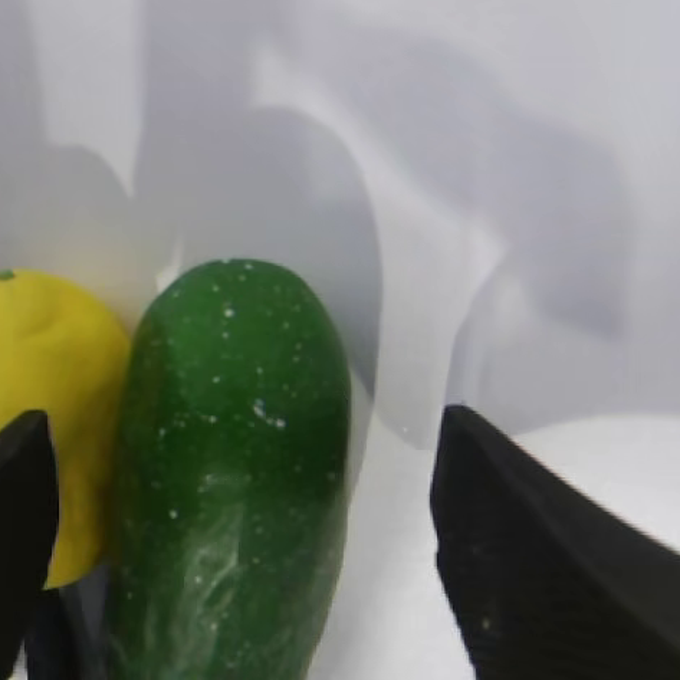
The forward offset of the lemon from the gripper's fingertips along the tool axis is 1.7 cm.
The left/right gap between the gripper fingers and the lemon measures 4.2 cm to the left.
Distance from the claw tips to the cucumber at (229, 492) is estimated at 1.1 cm.
